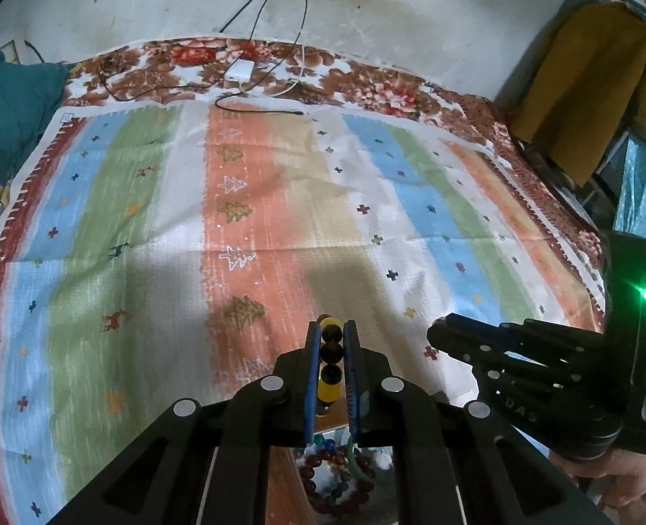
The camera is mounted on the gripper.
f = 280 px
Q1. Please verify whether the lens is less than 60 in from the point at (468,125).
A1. yep

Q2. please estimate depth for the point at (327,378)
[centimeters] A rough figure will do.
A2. 11 cm

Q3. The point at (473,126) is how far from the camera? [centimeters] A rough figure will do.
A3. 89 cm

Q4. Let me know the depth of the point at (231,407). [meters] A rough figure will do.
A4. 0.07 m

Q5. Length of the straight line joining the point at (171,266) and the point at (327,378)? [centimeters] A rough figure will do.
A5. 24 cm

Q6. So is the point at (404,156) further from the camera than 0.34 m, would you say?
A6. yep

